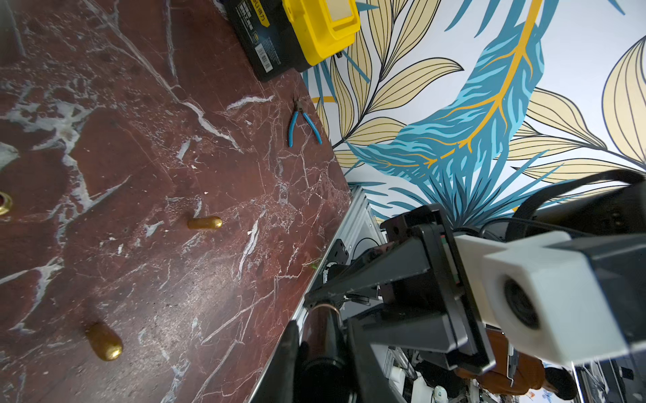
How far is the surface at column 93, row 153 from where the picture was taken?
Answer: 25.9cm
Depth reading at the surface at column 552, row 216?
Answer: 15.3cm
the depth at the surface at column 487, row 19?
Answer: 40.9cm
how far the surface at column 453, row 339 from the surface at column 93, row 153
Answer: 38.5cm
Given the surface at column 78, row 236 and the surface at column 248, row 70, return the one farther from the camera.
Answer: the surface at column 248, row 70
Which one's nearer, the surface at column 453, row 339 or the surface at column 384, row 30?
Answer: the surface at column 453, row 339
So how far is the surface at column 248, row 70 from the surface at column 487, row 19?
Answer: 45.0cm
